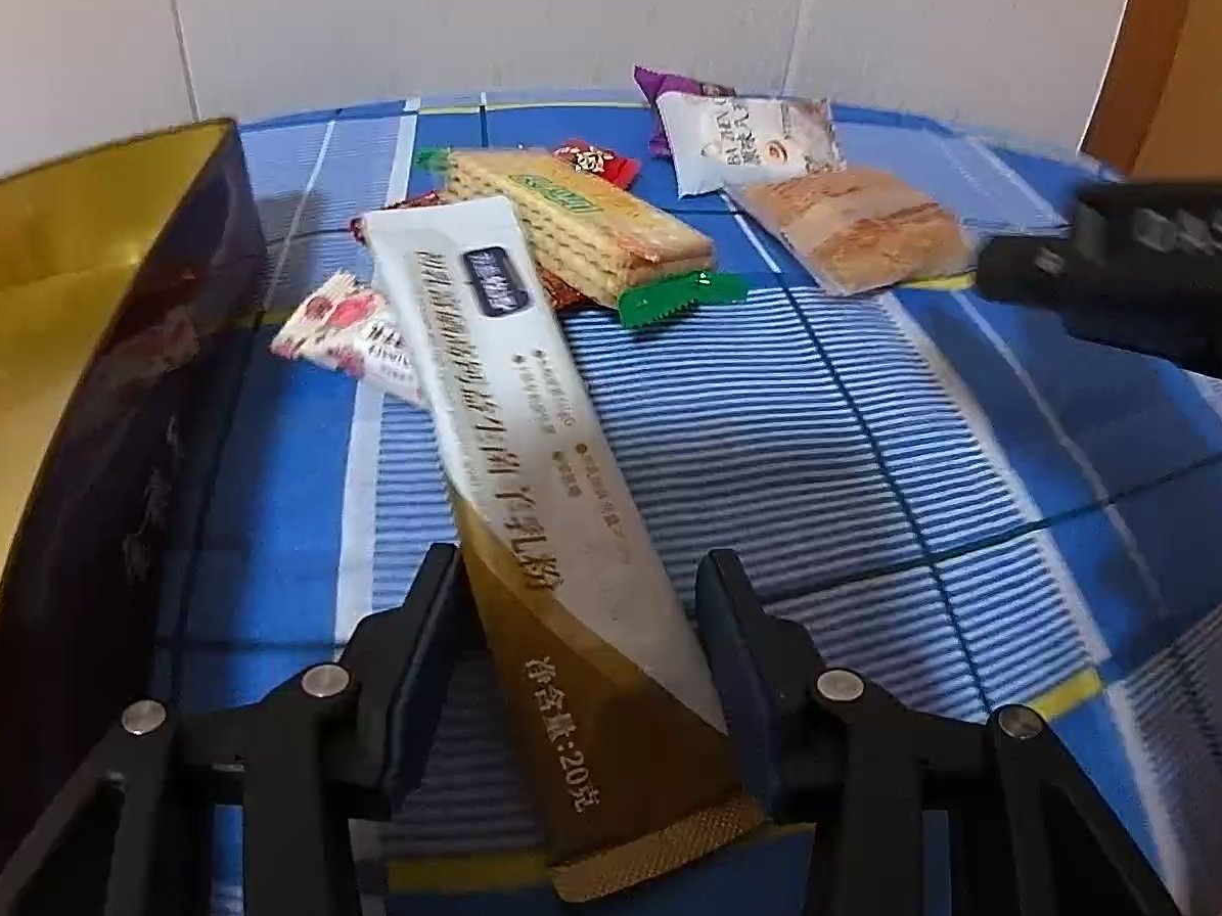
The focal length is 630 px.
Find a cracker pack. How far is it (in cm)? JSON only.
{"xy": [586, 226], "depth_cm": 17.2}
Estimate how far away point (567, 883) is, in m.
0.083
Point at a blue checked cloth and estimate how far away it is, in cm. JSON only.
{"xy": [790, 461], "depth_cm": 15.2}
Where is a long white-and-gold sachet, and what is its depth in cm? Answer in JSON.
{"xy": [525, 441], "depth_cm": 12.6}
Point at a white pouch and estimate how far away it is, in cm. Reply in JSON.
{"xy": [739, 139], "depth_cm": 24.4}
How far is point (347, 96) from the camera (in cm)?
33.6
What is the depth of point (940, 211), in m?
0.210
